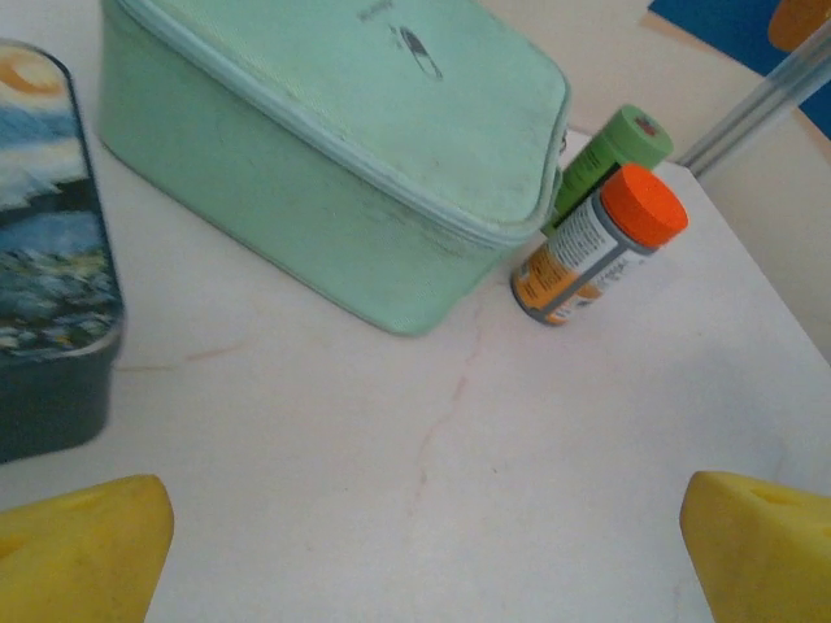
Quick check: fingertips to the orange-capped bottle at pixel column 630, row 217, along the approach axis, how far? 0.215 meters.
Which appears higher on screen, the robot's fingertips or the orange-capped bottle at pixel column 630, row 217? The orange-capped bottle at pixel column 630, row 217.
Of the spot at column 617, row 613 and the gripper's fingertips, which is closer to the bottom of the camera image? The spot at column 617, row 613.
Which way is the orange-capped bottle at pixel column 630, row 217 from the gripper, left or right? Right.
